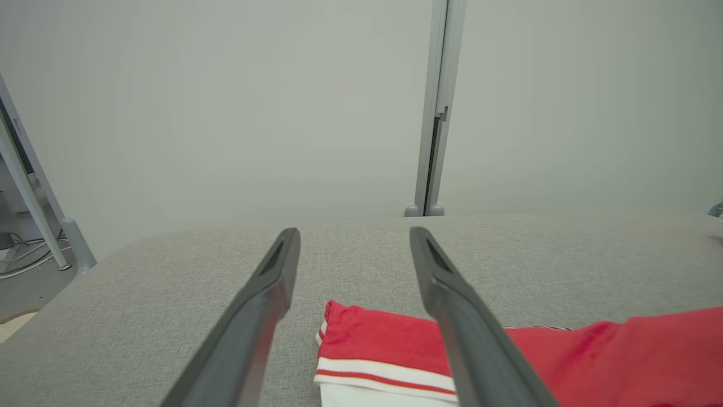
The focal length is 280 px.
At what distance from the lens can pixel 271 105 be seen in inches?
25.41

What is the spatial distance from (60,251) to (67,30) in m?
0.728

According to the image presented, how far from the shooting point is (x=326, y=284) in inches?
11.67

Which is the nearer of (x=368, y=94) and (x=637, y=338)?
(x=637, y=338)

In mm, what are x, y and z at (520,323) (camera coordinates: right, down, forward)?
(140, 98, 247)

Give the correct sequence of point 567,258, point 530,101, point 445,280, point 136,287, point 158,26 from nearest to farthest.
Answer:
1. point 445,280
2. point 136,287
3. point 567,258
4. point 158,26
5. point 530,101

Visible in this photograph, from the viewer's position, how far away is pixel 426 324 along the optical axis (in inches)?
8.46

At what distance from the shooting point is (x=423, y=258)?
0.091m

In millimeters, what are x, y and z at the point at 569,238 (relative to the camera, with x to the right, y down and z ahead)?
(293, 33, 391)

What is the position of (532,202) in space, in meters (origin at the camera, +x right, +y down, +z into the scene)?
(0.495, -0.039, 0.810)

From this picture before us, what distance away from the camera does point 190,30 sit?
0.564 m

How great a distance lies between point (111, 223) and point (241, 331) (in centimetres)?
95.6

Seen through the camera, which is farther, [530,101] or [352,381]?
[530,101]

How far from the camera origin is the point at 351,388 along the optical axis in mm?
180

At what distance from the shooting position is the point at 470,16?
594 millimetres

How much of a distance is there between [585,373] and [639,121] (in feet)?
2.886

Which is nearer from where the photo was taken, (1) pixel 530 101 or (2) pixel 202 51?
(2) pixel 202 51

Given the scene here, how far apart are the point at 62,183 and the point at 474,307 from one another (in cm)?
102.5

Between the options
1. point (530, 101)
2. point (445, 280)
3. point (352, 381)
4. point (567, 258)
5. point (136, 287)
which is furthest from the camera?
point (530, 101)

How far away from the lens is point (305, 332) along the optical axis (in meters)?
0.240

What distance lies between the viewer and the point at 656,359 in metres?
0.189

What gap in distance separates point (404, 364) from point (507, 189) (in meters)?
0.729

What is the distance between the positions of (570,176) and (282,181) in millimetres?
806
